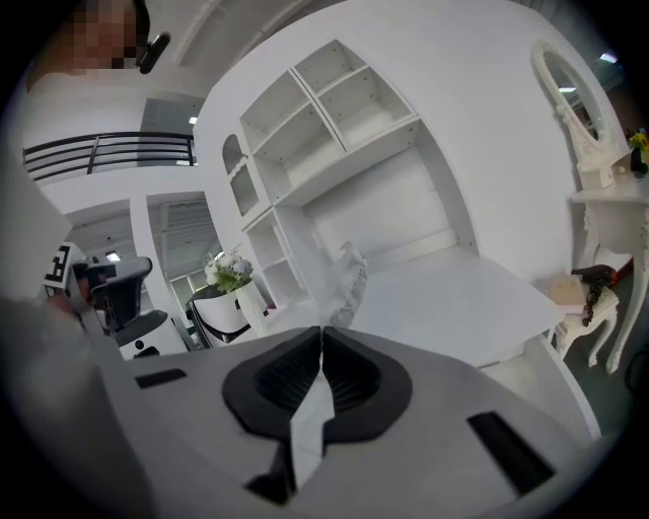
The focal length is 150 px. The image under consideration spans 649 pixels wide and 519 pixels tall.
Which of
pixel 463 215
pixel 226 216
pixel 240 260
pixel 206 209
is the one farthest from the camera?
pixel 206 209

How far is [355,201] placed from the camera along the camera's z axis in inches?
30.97

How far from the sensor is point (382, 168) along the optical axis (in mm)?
675

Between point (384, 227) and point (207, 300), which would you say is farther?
point (207, 300)

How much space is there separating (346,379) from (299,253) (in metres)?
0.682

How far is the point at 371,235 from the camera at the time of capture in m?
0.793

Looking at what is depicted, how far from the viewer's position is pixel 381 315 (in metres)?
0.387

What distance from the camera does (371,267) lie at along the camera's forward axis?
79.6cm

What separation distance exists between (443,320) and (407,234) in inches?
20.97

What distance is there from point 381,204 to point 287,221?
483mm

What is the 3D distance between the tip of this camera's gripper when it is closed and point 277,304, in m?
0.836

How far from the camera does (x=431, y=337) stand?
236 mm

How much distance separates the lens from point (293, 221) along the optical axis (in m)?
0.785

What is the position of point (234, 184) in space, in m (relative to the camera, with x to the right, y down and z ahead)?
(-0.522, -0.412, 0.780)

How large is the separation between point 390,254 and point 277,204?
24.05 inches

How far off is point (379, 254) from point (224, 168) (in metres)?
1.067

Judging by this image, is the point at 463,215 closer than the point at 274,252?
Yes

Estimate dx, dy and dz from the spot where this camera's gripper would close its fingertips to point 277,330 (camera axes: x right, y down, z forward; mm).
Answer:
(-176, 247, 448)

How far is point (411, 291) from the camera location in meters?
0.435

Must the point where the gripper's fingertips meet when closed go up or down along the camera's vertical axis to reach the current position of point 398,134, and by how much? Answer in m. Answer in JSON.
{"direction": "up", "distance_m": 0.491}

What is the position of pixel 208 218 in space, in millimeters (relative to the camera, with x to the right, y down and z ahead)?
(-2566, -815, 2894)

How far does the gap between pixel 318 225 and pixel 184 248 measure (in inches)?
195.42

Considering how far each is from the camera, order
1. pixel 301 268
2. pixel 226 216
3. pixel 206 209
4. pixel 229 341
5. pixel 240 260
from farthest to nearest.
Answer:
pixel 206 209, pixel 226 216, pixel 229 341, pixel 301 268, pixel 240 260

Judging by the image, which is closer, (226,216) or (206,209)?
(226,216)

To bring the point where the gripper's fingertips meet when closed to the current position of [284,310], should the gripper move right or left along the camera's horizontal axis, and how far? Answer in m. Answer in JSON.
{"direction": "left", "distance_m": 0.204}

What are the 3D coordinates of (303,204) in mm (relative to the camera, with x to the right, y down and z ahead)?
(-118, -299, 872)

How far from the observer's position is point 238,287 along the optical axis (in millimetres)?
561
